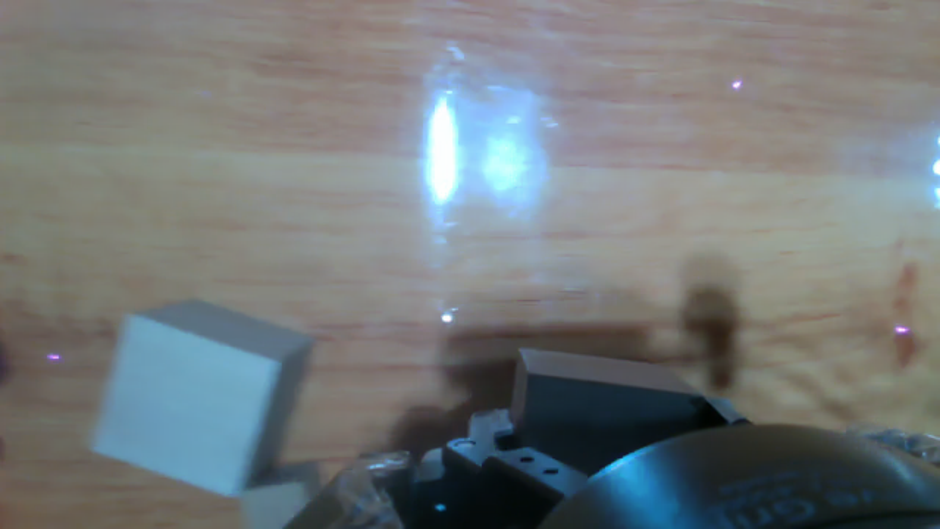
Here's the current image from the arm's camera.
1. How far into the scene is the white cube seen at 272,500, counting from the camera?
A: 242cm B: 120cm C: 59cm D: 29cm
D
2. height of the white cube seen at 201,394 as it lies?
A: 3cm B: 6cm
B
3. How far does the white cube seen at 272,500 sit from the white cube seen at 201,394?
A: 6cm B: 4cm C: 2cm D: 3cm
A
